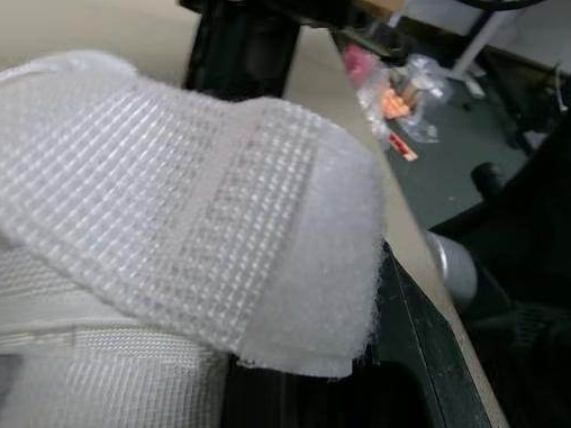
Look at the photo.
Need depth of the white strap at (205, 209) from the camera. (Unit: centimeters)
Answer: Its depth is about 5.6 cm.
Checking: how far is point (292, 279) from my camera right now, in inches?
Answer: Close to 2.2 in.
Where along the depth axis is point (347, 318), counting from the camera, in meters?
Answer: Maybe 0.062 m.
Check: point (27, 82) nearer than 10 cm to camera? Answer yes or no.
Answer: Yes
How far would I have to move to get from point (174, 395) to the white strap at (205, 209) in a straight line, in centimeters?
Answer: About 4.0 cm apart.
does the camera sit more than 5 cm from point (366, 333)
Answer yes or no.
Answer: Yes
